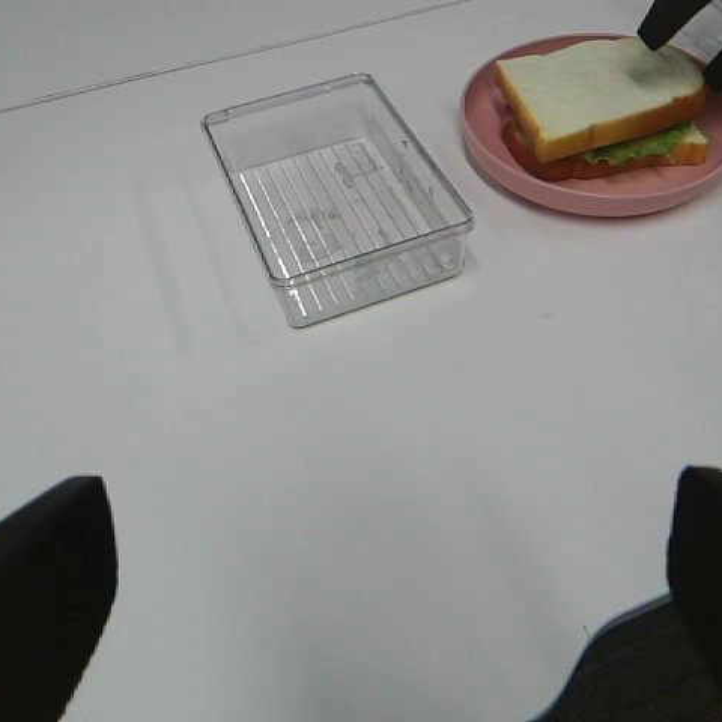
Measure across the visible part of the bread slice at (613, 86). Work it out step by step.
Real span ≈ 14.0 cm
Edges: (513, 114), (697, 64)
Span in pixels = √((697 − 513)² + (114 − 64)²) = 191 px
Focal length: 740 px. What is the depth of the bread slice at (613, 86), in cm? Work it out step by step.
Depth = focal length × real span / span in pixels = 740 × 14.0 / 191 = 54.2 cm
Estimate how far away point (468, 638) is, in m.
0.34
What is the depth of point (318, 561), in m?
0.37
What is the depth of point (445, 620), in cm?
34.8
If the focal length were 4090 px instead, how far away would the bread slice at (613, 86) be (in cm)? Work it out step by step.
Depth = focal length × real span / span in pixels = 4090 × 14.0 / 191 = 299.8 cm
